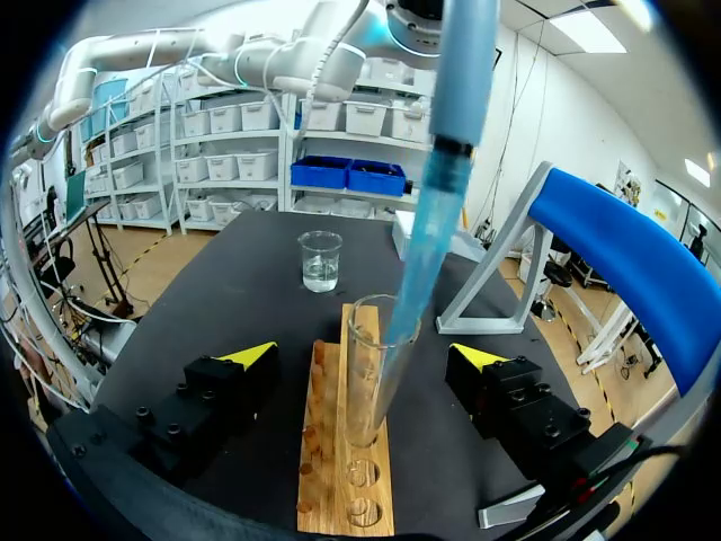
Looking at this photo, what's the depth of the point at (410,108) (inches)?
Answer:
The depth is 51.7 in.
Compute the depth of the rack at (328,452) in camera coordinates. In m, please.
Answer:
The camera is 0.164 m from the rack at (328,452).
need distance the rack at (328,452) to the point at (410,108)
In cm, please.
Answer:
They're about 169.0 cm apart.
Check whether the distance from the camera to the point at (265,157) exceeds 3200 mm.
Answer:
no
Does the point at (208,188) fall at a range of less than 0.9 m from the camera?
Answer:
no
